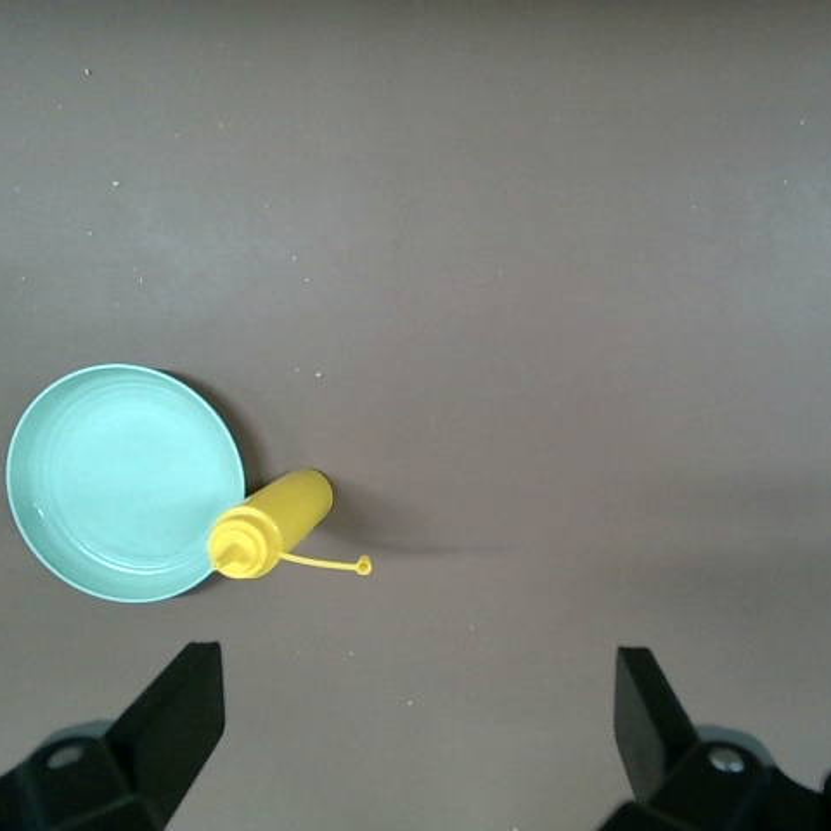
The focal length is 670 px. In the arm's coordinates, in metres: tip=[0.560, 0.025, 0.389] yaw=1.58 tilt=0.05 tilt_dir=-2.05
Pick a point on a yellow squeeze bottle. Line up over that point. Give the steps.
Yellow squeeze bottle: pixel (255, 535)
Going straight down, the gripper lands at: (474, 447)
Error right in the picture ≈ -0.130 m
Error up in the picture ≈ -0.033 m
Picture right, in the arm's axes = (cos(yaw), sin(yaw)) = (cos(1.58), sin(1.58)) = (-0.009, 1.000)
Picture up, in the arm's axes = (-sin(yaw), cos(yaw)) = (-1.000, -0.009)
Move = error right × picture right + error up × picture up = -0.130 × (-0.009, 1.000) + (-0.033) × (-1.000, -0.009) = (0.034, -0.130) m
New position = tip + move = (0.560, 0.025) + (0.034, -0.130) = (0.594, -0.105) m
Length of the move = √(0.034² + (-0.130)²) = 0.134 m
Already lined up (within 0.02 m)? 0.134 ≥ 0.02, so no
